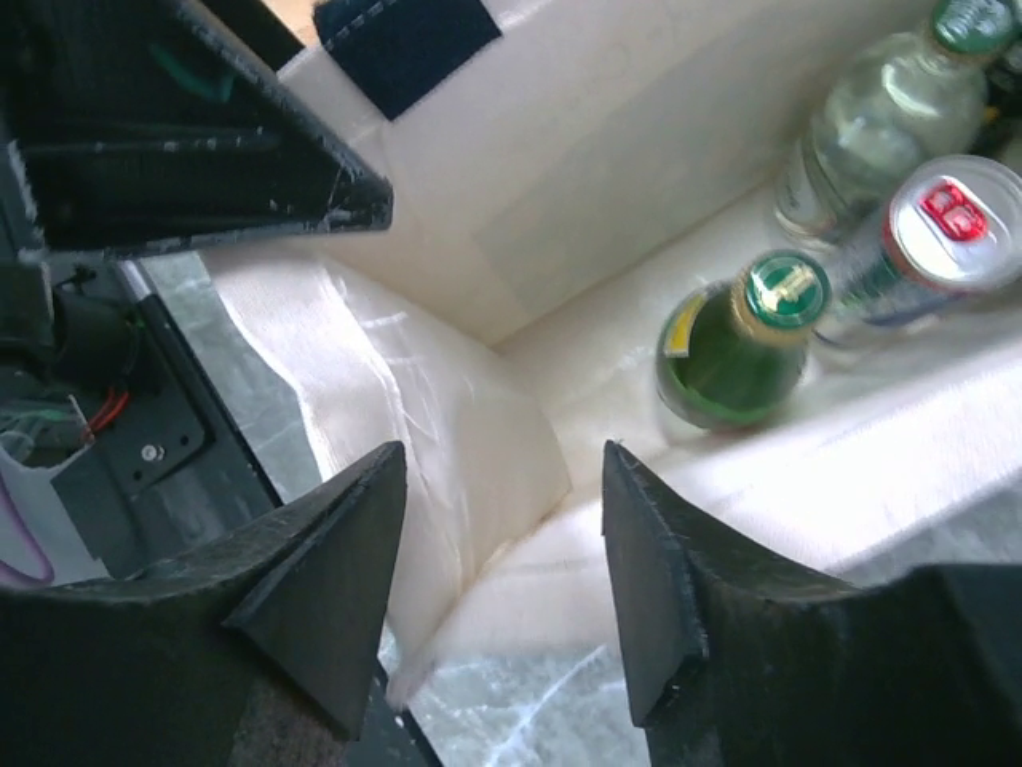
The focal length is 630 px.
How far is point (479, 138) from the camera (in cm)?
20.0
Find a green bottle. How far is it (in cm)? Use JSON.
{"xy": [732, 347], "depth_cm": 22.8}
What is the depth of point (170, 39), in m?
0.129
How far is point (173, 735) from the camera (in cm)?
6.0
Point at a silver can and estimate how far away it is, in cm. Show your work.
Location: (942, 243)
Endpoints: (894, 197), (942, 311)
Size in the image = sqrt((942 - 894)**2 + (311 - 197)**2) = 124 px
Real size ~ 5.1 cm
Distance from the camera = focal length * real size / size in the image = 630 * 5.1 / 124 = 25.9 cm
